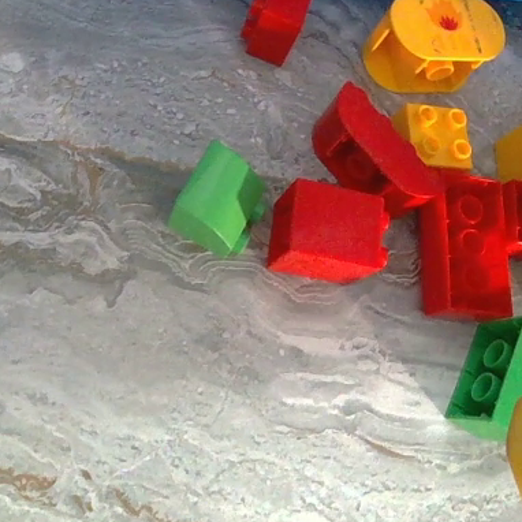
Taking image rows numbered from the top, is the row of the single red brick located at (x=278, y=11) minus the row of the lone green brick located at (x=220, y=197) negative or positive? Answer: negative
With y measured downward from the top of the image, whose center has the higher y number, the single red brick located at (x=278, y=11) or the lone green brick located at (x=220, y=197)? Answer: the lone green brick
